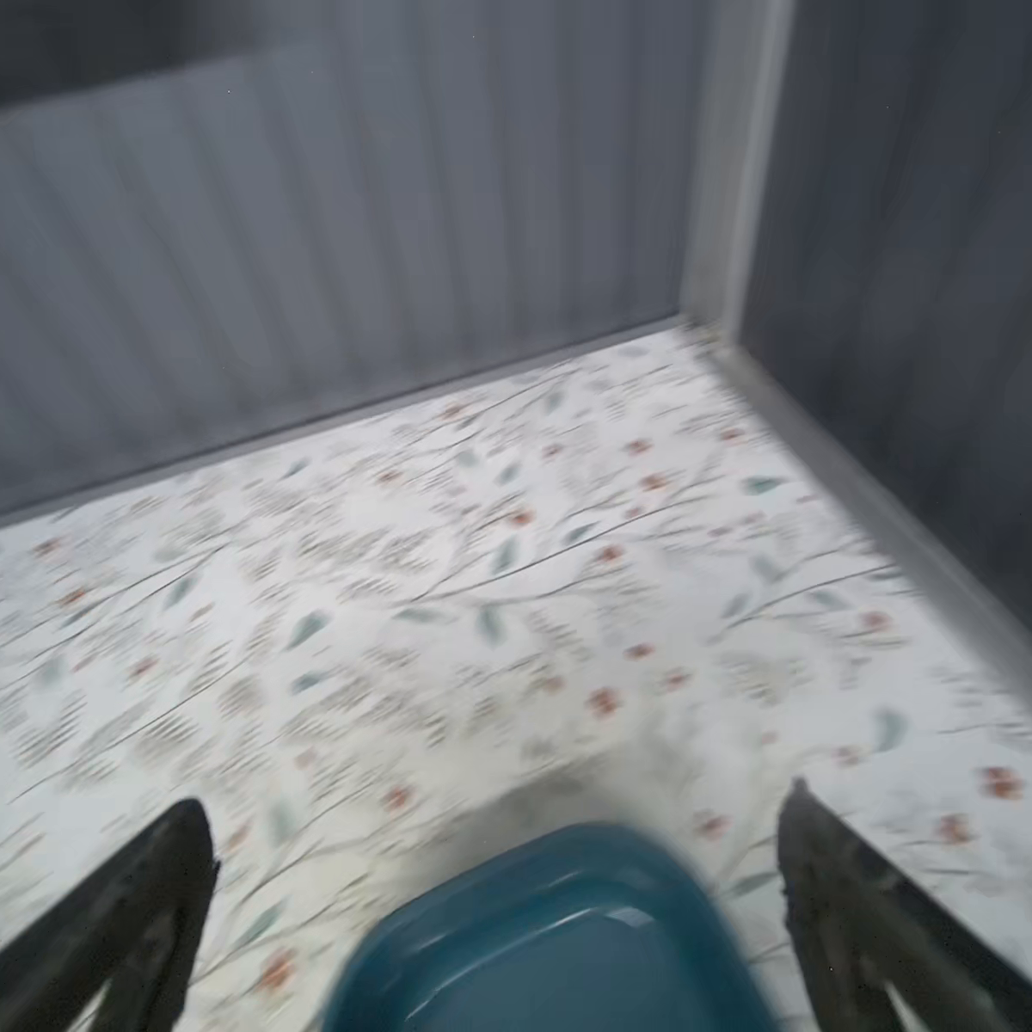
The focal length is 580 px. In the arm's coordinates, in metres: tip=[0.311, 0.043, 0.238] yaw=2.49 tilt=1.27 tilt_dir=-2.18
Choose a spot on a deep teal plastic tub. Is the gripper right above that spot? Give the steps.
Deep teal plastic tub: at (576, 936)
Where the gripper would land: (560, 1022)
Error right in the picture ~ 0.009 m
Error up in the picture ~ 0.027 m
Picture right, in the arm's axes = (cos(yaw), sin(yaw)) = (cos(2.49), sin(2.49)) = (-0.795, 0.606)
Picture up, in the arm's axes = (-sin(yaw), cos(yaw)) = (-0.606, -0.795)
Move = error right * picture right + error up * picture up = 0.009 * (-0.795, 0.606) + 0.027 * (-0.606, -0.795) = (-0.024, -0.016) m
Goal = tip + move = (0.311, 0.043) + (-0.024, -0.016) = (0.287, 0.027) m
Length of the move = sqrt((-0.024)**2 + (-0.016)**2) = 0.029 m
Lined up (within 0.02 m)? 0.029 >= 0.02, so no
